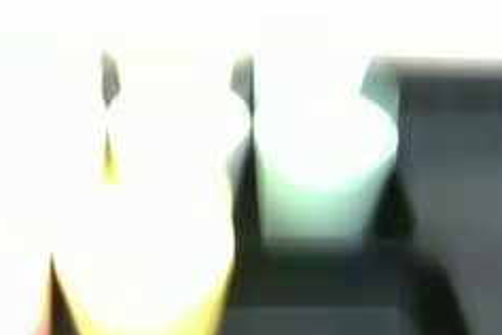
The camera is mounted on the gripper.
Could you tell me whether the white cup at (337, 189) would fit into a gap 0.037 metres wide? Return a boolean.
false

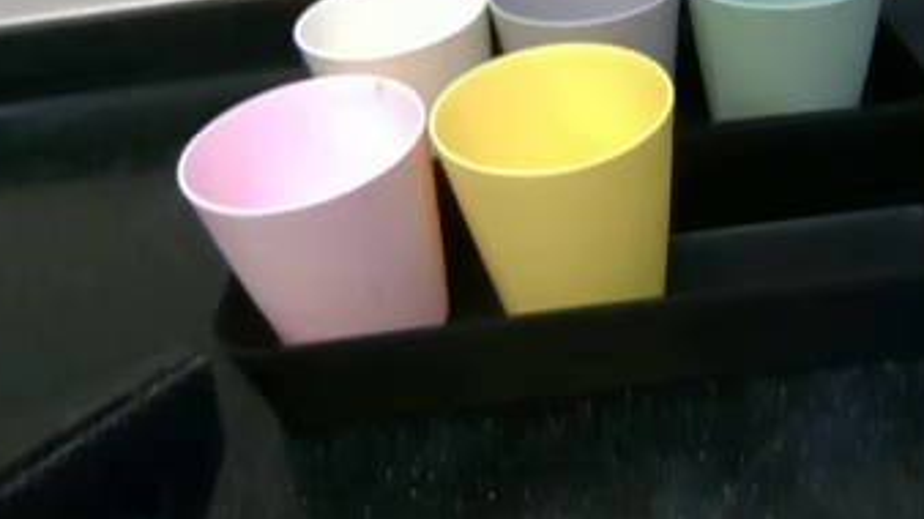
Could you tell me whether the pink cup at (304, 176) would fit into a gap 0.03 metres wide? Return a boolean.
false

